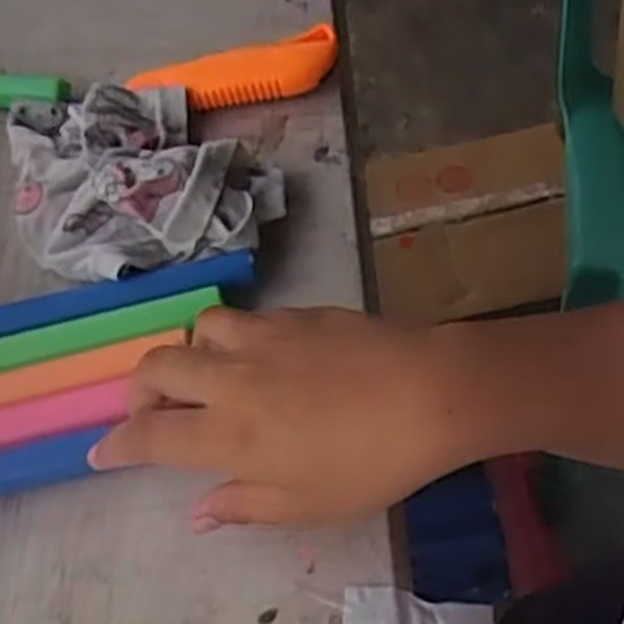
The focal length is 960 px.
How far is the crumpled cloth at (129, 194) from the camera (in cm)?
50.2
